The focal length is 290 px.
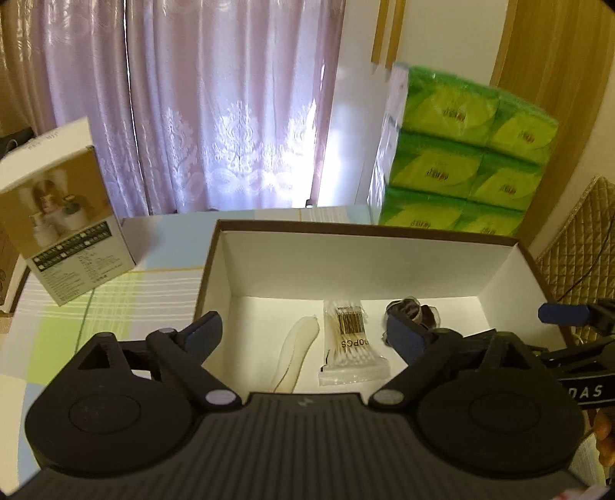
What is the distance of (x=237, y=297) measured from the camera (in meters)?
0.325

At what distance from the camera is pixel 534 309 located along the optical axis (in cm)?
24.1

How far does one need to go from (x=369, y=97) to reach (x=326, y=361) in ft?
3.552

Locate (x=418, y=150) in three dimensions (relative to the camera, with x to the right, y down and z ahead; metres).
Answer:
(0.145, -0.122, 0.334)

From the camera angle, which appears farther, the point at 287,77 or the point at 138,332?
the point at 287,77

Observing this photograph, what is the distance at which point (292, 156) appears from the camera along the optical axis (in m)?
1.264

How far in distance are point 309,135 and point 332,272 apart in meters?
1.033

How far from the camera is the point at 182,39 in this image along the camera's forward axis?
0.815 meters

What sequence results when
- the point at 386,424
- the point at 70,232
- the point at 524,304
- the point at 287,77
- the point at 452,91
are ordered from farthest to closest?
1. the point at 287,77
2. the point at 452,91
3. the point at 524,304
4. the point at 70,232
5. the point at 386,424

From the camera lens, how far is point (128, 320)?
284 millimetres

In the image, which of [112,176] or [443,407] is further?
[112,176]

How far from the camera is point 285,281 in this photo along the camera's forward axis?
30.8 cm

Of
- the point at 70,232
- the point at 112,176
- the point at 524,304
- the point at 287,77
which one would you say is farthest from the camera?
the point at 112,176

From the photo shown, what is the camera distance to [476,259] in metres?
0.296

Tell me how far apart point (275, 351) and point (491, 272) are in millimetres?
284

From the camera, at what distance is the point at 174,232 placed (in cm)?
39.2

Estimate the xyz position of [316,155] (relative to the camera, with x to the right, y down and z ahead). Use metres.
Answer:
(0.053, -0.410, 1.273)

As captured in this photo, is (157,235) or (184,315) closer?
(184,315)

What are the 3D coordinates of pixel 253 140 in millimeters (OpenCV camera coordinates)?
(-225, -459, 1190)

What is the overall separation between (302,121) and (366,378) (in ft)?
3.628

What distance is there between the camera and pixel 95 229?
0.862 ft

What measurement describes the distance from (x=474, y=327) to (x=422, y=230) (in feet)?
0.564

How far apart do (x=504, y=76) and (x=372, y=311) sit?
43.7 centimetres
